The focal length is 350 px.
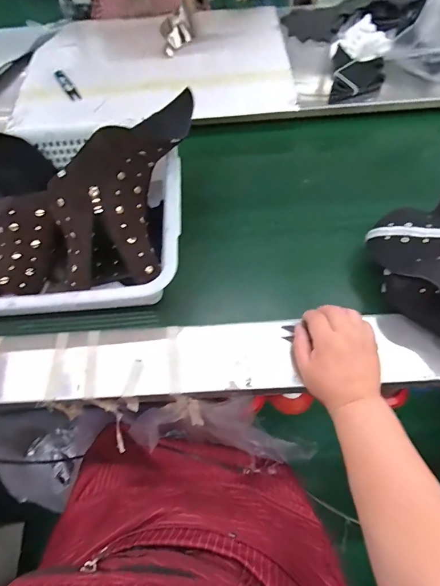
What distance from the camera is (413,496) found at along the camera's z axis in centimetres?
29.5

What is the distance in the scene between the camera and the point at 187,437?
0.610 meters

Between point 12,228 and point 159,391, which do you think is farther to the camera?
point 12,228

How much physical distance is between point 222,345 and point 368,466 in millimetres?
205

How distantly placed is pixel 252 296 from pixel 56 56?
28.72 inches

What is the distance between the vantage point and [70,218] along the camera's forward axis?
463mm

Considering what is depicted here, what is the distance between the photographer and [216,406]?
465mm

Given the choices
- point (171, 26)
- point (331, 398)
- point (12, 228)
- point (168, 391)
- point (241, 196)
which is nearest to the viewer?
point (331, 398)

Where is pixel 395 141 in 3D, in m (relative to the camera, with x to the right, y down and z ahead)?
(0.330, -0.286, 0.649)

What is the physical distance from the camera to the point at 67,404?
1.517ft

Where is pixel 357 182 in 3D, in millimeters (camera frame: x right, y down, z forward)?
(250, -202, 628)

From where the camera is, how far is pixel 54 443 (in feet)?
2.466

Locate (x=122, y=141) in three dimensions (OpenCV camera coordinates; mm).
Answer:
(-132, -206, 467)

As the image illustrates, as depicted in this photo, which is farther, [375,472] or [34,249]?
[34,249]

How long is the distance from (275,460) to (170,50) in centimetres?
82.2

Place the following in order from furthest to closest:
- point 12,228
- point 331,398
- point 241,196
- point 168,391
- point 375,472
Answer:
1. point 241,196
2. point 12,228
3. point 168,391
4. point 331,398
5. point 375,472

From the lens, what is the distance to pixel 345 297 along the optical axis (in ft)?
1.831

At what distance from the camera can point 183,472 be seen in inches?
22.83

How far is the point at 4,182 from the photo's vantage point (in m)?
0.591

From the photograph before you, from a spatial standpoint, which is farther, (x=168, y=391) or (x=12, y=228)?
(x=12, y=228)

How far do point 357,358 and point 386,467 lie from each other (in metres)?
0.106

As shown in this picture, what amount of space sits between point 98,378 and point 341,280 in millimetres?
396

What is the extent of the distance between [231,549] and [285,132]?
24.52 inches
